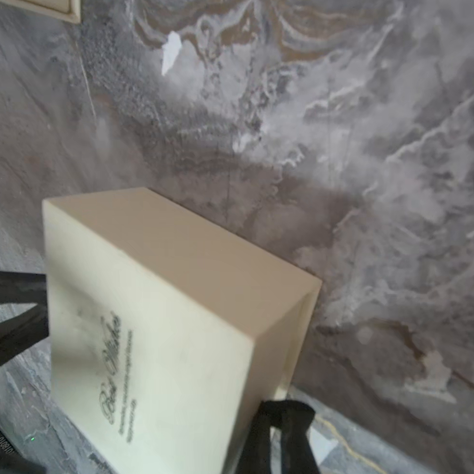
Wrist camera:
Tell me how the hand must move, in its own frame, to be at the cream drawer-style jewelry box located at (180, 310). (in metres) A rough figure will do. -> left by 0.02 meters, up by 0.04 meters, back by 0.00 meters
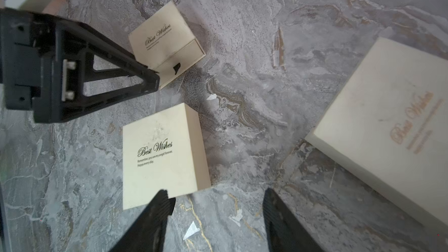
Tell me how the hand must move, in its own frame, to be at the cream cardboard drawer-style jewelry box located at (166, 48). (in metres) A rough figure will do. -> left by 0.06 meters, up by 0.05 meters, forward by 0.15 meters
